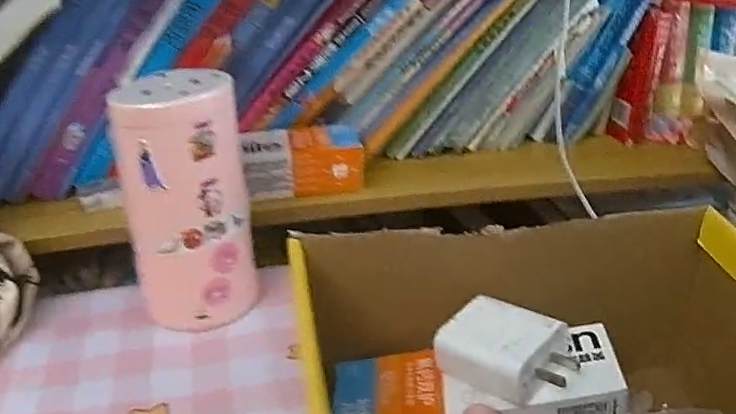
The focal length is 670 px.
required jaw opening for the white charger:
6.3cm.
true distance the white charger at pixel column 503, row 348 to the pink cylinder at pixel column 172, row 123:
23.0cm.
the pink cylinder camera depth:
36.7cm.
